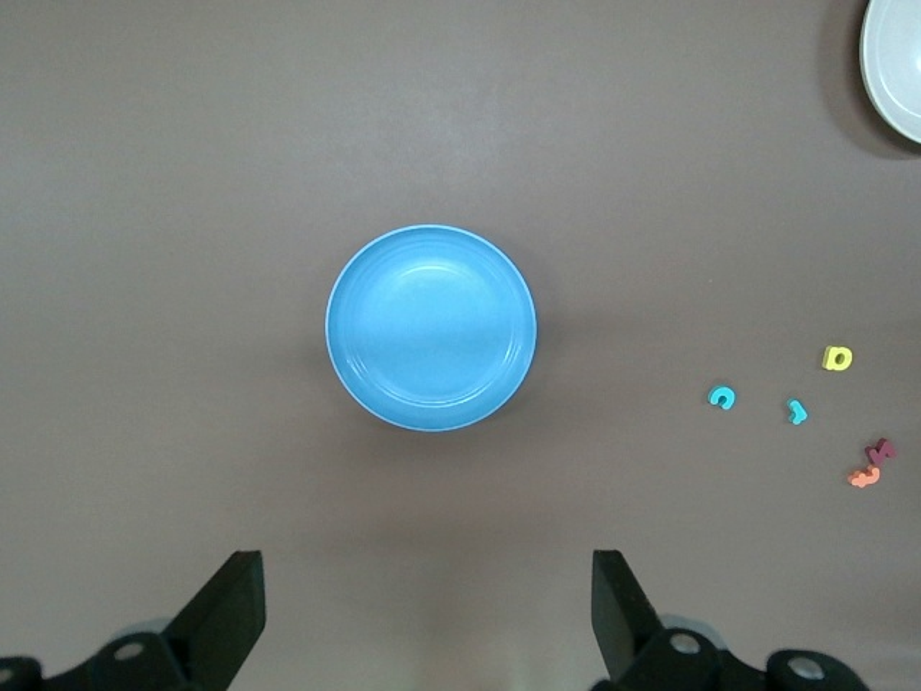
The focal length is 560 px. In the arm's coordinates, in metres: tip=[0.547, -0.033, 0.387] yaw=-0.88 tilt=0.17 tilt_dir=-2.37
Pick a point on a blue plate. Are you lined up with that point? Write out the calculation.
Blue plate: pixel (430, 327)
Going straight down, the gripper lands at: (447, 314)
Offset right in the image ≈ -0.017 m
Offset up in the image ≈ -0.012 m
Image right, in the arm's axes = (cos(yaw), sin(yaw)) = (cos(-0.88), sin(-0.88)) = (0.637, -0.771)
Image up, in the arm's axes = (-sin(yaw), cos(yaw)) = (0.771, 0.637)
Move = offset right · image right + offset up · image up = -0.017 · (0.637, -0.771) + (-0.012) · (0.771, 0.637) = (-0.020, 0.005) m
New position = tip + move = (0.547, -0.033) + (-0.020, 0.005) = (0.527, -0.028) m
Distance to move = √((-0.020)² + 0.005²) = 0.021 m
Lined up (within 0.02 m)? 0.021 ≥ 0.02, so no
